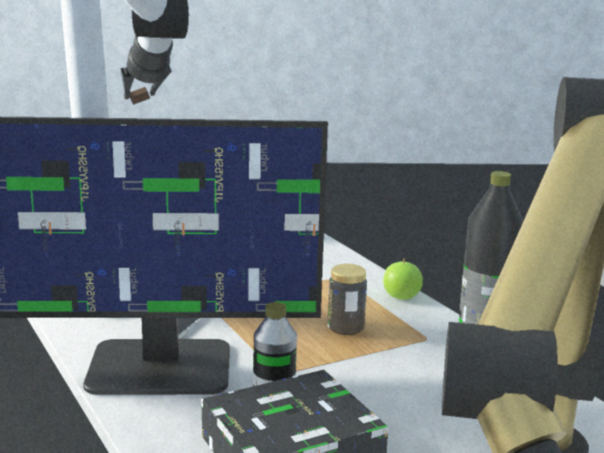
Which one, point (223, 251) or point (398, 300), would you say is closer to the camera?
point (223, 251)

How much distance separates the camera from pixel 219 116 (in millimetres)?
5077

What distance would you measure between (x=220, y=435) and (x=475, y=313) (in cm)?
49.4

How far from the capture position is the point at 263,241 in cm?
132.9

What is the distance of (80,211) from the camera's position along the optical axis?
129.7cm

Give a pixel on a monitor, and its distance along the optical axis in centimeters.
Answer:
[160, 234], 131.6 centimeters

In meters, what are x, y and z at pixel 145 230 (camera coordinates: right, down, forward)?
(-0.234, 0.006, 1.313)

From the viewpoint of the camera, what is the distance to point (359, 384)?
136.4 centimetres

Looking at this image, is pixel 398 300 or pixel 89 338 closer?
pixel 89 338

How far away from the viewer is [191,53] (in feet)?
16.223

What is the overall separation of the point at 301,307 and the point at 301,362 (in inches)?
4.28

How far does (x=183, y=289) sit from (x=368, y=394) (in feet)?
1.071

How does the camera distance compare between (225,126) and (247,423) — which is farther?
(225,126)

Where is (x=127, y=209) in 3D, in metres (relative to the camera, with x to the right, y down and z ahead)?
(-0.259, -0.025, 1.300)

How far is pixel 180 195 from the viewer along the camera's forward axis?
1.298m

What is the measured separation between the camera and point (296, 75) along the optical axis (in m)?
5.027

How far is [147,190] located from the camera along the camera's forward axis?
1.292m

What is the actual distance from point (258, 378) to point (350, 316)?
0.270 meters
